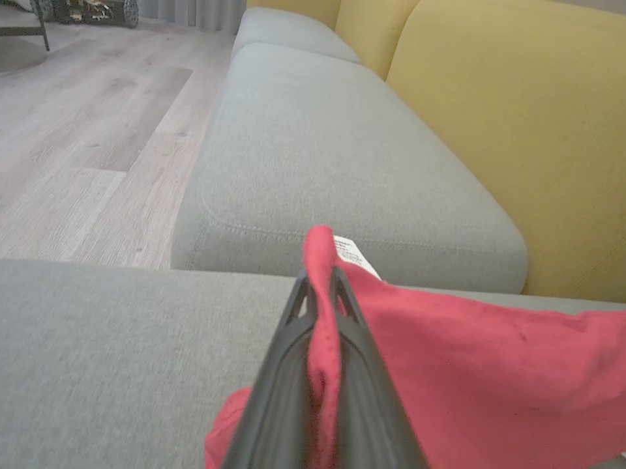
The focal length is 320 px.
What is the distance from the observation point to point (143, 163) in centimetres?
105.9

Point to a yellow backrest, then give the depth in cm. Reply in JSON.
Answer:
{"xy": [554, 129], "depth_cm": 54.2}

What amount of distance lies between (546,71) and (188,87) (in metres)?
1.629

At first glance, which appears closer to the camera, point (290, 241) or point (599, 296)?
point (290, 241)

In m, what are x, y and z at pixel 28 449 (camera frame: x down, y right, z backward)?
(0.112, -0.149, -0.156)

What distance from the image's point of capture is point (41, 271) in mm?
256

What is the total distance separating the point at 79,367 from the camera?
196mm

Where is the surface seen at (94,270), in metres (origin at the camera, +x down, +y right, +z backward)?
(0.030, -0.184, -0.267)

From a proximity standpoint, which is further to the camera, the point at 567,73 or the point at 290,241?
the point at 567,73

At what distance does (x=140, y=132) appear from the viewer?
3.983 feet

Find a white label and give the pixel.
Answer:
[357,256]

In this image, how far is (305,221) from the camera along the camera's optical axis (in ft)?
1.381

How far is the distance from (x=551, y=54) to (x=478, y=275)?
44.9 centimetres

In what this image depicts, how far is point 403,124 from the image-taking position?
756 mm

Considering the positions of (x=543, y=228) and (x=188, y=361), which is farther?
(x=543, y=228)

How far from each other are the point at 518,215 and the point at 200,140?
3.689 feet

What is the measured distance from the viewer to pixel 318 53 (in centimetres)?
129.3

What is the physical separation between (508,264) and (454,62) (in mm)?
638

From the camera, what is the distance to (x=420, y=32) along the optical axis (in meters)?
1.060
